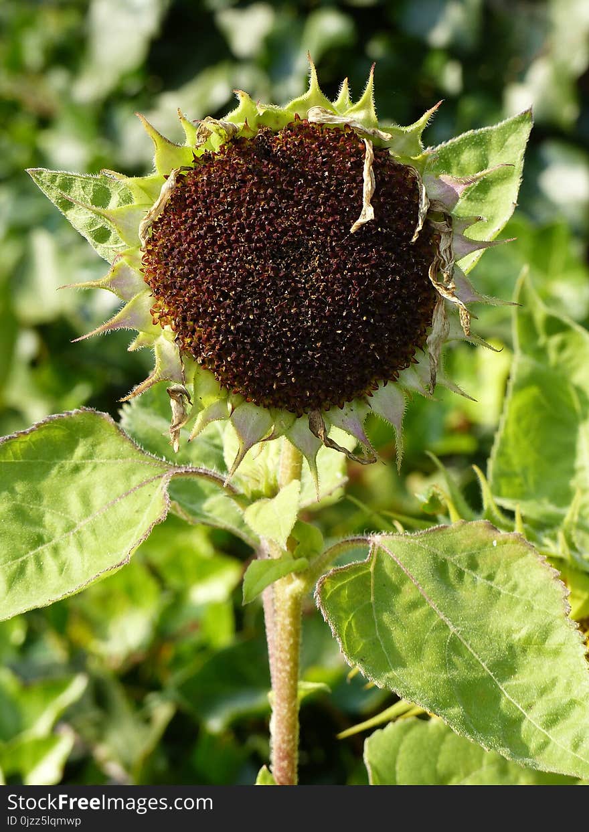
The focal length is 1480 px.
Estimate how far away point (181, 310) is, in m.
0.507
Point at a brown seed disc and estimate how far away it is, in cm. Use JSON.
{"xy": [293, 269], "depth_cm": 49.7}
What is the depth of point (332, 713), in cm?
72.3
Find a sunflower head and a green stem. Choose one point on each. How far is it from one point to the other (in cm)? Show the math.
Sunflower head: at (287, 266), depth ≈ 49.7 cm
Green stem: at (285, 648), depth ≈ 54.3 cm
Gap across the image ≈ 13.5 cm
Depth gap = 54.3 - 49.7 = 4.6 cm
Total distance = √(gap across the image² + depth gap²) = √(13.5² + 4.6²) = 14.3 cm
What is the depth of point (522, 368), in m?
0.641
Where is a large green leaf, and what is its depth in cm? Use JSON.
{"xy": [441, 759], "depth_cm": 59.7}
